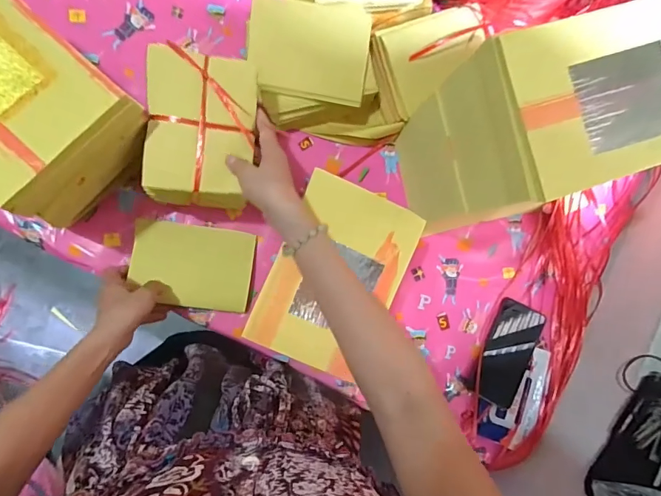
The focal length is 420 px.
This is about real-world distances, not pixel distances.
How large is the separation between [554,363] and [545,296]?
0.112m

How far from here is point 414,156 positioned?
0.627 meters

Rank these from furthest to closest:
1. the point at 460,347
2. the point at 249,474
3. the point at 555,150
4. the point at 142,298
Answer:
the point at 460,347, the point at 142,298, the point at 555,150, the point at 249,474

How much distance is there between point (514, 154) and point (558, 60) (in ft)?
0.313

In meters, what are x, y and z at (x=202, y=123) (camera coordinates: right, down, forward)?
(-0.149, -0.142, 0.492)

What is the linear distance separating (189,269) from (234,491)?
393mm

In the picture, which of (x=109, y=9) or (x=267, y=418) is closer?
(x=267, y=418)

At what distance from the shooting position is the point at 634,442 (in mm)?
544

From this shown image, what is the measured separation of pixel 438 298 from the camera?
672mm

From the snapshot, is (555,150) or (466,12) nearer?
(555,150)

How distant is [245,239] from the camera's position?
0.619 m

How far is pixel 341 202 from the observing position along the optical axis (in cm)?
53.9

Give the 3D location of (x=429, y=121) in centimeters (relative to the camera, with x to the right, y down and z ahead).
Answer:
(13.0, -16.4, 55.7)

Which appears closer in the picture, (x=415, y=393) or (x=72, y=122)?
(x=415, y=393)

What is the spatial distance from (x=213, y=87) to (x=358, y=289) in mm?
297

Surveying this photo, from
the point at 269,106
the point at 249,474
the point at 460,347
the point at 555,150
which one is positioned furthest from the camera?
the point at 460,347

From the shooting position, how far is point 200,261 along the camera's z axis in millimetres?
606

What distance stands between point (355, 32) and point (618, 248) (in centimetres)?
59.2

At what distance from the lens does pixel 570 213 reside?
2.292ft

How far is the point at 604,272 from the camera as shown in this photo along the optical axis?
74.4 cm

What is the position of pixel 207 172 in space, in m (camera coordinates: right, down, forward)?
(-0.145, -0.087, 0.497)

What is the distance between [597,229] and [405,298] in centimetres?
37.0

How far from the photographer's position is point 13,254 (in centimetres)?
123.5
